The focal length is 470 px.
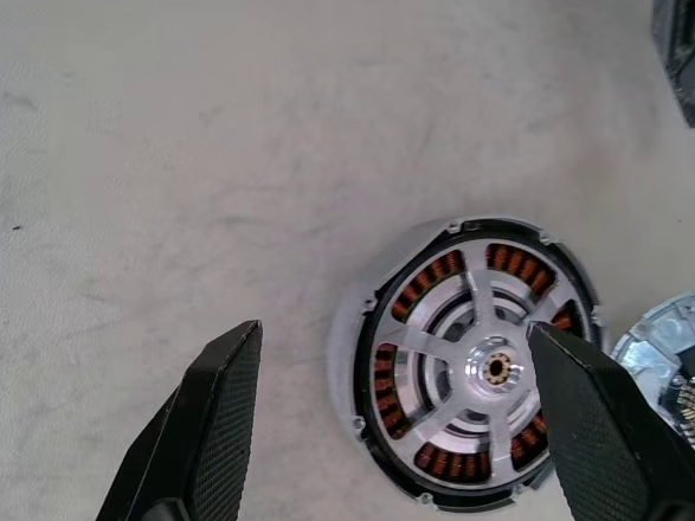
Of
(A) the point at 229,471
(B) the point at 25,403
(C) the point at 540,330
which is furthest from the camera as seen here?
(B) the point at 25,403

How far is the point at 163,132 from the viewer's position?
0.140 m

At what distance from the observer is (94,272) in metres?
0.135

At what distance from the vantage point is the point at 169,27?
0.460 feet

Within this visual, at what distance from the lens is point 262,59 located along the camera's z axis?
14.9cm

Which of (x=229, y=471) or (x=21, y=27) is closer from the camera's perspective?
(x=229, y=471)

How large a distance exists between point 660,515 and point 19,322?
0.152 m

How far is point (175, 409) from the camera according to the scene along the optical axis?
7.3 centimetres

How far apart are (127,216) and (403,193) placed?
0.291 feet

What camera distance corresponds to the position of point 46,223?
0.431 feet

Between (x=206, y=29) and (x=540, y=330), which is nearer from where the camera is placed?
(x=540, y=330)

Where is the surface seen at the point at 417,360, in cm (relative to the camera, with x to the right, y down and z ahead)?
(2.2, 3.1, 14.5)

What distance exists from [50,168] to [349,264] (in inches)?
3.67

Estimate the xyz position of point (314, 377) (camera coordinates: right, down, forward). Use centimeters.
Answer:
(-1.1, 3.9, 15.4)

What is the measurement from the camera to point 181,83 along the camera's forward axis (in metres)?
0.141

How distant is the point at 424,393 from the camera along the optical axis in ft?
0.478

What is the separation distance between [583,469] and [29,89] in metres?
0.162

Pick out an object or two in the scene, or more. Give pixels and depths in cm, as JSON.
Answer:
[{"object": "motor housing", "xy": [361, 396], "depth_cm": 14.4}, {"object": "spoked rotor", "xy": [496, 368], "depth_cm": 14.9}]
